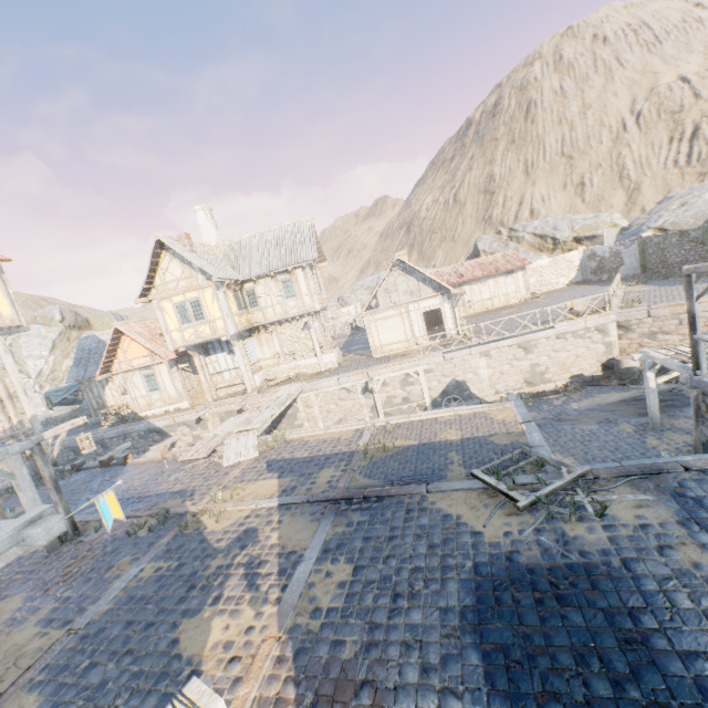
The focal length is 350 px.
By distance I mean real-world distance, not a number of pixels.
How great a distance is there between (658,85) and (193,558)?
8497cm

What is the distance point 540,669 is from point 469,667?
77 cm

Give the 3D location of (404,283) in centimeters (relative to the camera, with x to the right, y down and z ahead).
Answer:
(319, -445, 2241)

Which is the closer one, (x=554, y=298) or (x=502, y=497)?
(x=502, y=497)

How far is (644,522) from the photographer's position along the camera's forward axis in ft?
18.0

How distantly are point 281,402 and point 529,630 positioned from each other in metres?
14.2

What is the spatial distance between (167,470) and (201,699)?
13145 millimetres

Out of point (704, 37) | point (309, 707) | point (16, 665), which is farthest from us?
point (704, 37)

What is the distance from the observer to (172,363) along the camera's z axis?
23.0m

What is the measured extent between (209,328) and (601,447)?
19508mm

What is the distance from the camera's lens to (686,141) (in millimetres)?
46344

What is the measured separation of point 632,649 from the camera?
12.8 feet

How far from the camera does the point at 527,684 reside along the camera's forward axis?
12.7 ft

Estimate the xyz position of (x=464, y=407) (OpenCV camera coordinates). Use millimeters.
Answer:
(3590, 1750, 11547)

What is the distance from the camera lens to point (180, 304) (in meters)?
20.2

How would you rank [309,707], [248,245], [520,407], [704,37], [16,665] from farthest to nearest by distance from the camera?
[704,37] > [248,245] > [520,407] > [16,665] > [309,707]

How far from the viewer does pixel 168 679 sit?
4977 millimetres

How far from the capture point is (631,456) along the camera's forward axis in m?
12.2

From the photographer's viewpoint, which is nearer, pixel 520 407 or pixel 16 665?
pixel 16 665

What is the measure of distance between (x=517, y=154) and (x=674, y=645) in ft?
264

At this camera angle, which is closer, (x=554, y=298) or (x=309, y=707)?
(x=309, y=707)

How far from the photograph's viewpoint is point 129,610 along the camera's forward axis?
21.4ft

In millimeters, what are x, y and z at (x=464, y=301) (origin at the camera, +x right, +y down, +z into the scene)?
(9736, -4648, 31312)
